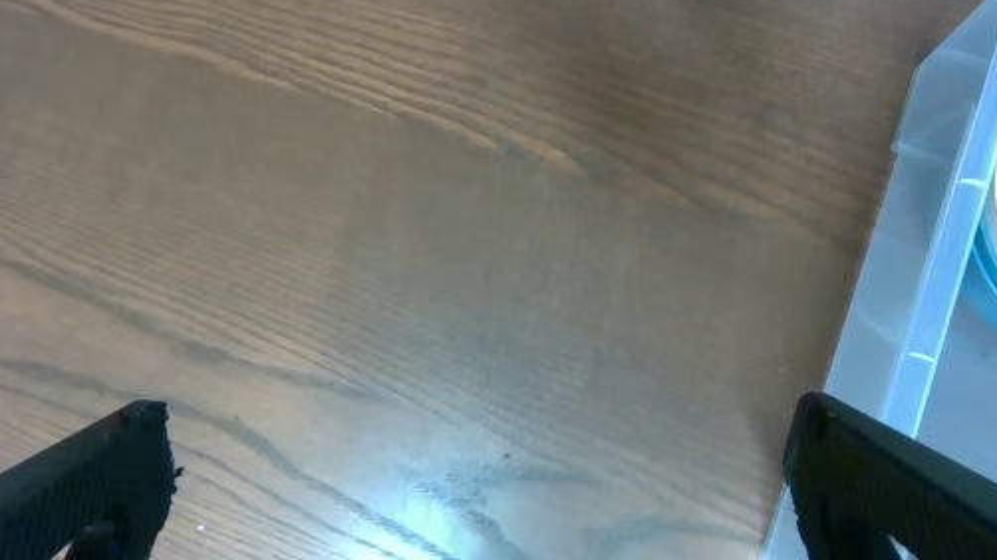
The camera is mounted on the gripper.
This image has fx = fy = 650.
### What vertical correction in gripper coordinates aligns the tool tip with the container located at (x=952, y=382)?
19.1 cm down

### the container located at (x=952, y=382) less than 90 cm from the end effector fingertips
Yep

